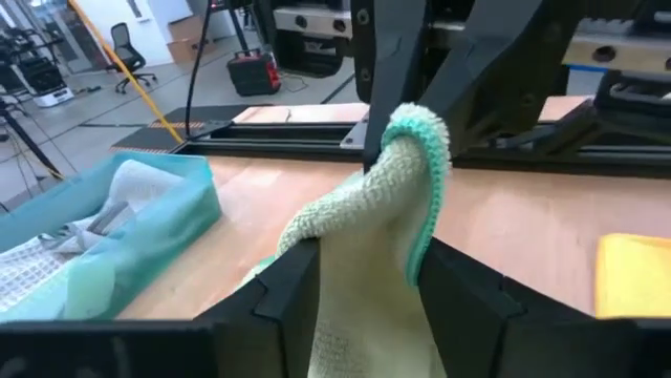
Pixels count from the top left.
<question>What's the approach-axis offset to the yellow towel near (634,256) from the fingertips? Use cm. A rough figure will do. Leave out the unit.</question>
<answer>10</answer>
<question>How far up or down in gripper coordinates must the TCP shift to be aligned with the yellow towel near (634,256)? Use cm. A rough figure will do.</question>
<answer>down by 6</answer>
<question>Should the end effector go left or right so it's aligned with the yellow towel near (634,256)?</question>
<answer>right</answer>
